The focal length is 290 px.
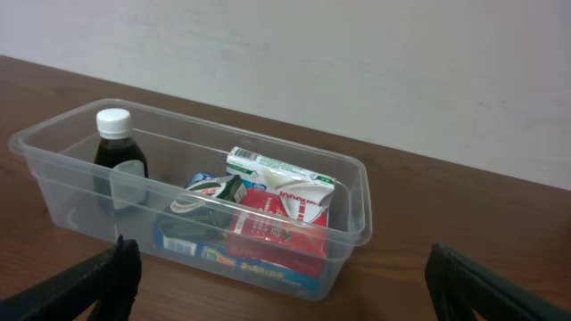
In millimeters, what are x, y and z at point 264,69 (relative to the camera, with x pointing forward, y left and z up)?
(569, 36, 177)

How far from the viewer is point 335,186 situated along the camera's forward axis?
325mm

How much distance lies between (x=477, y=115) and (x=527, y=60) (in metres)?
0.112

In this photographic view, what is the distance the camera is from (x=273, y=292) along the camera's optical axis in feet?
0.902

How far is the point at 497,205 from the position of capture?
0.479 metres

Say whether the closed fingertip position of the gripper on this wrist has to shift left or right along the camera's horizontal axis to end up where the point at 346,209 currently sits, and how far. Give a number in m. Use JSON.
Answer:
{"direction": "right", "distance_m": 0.066}

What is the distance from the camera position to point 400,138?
1.937 ft

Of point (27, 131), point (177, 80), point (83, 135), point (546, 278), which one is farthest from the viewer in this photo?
point (177, 80)

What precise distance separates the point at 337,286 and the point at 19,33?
839 millimetres

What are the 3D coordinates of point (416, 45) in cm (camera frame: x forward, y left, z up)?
(50.3, -23.3, 19.9)

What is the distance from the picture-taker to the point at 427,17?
480 mm

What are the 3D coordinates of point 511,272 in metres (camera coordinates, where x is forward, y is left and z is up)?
(0.351, -0.280, -0.139)

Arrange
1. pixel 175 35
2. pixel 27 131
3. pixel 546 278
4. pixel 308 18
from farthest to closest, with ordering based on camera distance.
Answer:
pixel 175 35 > pixel 308 18 > pixel 546 278 > pixel 27 131

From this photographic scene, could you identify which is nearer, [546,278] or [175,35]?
[546,278]

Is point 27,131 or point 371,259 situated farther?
point 371,259

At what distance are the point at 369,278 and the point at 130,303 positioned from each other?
272 mm

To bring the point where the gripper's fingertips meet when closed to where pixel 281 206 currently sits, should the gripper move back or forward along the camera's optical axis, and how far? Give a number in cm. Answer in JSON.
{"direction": "forward", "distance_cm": 18.7}

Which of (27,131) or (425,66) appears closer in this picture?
(27,131)

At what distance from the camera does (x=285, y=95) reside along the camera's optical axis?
0.587m

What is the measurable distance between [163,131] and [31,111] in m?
0.301

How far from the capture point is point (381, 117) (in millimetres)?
575

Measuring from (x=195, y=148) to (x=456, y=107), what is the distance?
1.573ft

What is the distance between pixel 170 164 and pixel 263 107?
0.936 ft

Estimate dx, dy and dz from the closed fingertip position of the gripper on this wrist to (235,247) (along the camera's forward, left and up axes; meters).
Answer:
(0.159, 0.041, -0.043)

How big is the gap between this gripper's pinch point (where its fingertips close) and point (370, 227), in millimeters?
149

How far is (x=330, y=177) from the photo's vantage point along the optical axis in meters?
0.306

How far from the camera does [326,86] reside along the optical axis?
564 mm
